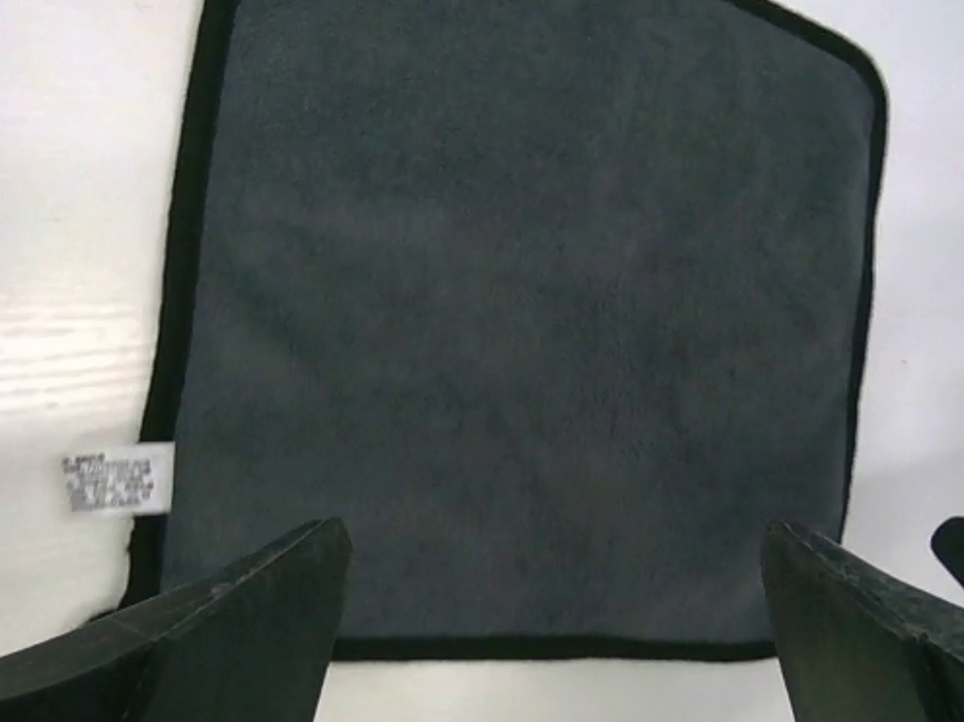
> From this photo, how wide is the small white sewn-in tag?
roughly 2.1 cm
> I need the actual distance from the small white sewn-in tag seen at (113,481) to the grey towel seen at (515,310), not the on-screen one.
roughly 14.4 cm
> closer to camera: the small white sewn-in tag or the grey towel?
the small white sewn-in tag
